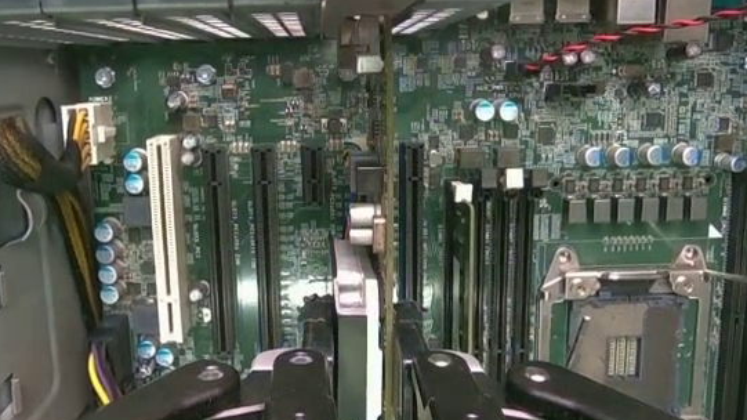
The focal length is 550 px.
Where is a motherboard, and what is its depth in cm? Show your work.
Pixel: (566, 178)
Opposite edges: (92, 195), (731, 221)
Apparent size = sqrt((731 - 92)**2 + (221 - 195)**2) = 640 px
True size ~ 27.7 cm
Depth = focal length * true size / apparent size = 550 * 27.7 / 640 = 23.8 cm
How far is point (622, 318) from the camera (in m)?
0.238
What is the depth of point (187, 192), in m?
0.231
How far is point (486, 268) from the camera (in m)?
0.235
